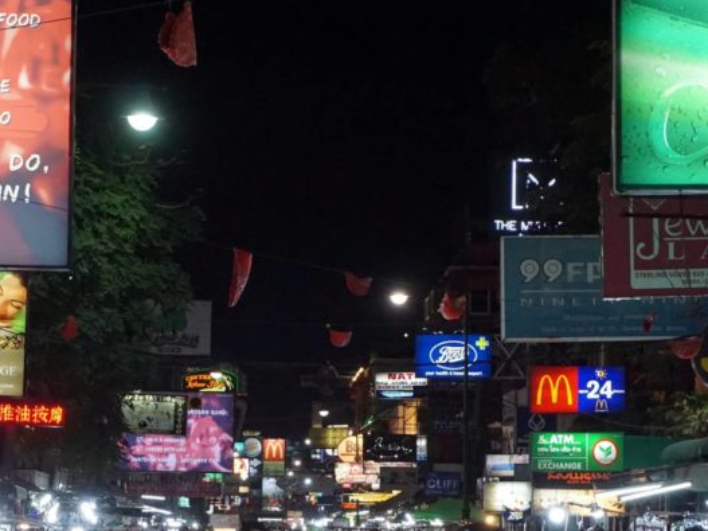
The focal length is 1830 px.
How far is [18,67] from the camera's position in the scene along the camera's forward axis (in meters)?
17.5

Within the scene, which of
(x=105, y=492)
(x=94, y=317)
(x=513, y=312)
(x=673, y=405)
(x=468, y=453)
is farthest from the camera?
(x=105, y=492)

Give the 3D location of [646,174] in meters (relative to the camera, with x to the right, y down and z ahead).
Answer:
(2.03, -0.63, 12.84)

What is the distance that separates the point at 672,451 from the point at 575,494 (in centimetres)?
628

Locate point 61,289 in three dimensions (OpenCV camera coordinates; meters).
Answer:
(-5.08, 0.42, 31.54)

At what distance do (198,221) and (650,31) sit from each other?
895 inches

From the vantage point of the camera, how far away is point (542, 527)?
122ft

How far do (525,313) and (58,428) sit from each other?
42.6 ft

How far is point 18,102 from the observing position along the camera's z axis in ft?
57.2

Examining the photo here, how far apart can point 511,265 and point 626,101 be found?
9.33m

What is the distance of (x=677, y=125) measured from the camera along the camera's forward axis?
512 inches

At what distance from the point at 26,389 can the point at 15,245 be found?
12.5 meters

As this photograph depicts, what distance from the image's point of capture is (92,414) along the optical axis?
35370 mm

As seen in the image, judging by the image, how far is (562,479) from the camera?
38.7 m

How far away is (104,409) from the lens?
118 feet

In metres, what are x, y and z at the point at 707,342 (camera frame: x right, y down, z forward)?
(3.85, 0.84, 20.13)

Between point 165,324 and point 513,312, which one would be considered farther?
point 165,324

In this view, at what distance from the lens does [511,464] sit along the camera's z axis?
5325 cm

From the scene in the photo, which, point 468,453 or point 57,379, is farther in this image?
point 468,453

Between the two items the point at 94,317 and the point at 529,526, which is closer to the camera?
the point at 94,317

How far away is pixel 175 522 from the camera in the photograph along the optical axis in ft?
183

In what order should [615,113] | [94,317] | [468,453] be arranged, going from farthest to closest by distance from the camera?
[468,453] > [94,317] > [615,113]

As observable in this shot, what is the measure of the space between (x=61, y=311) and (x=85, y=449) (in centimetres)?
592
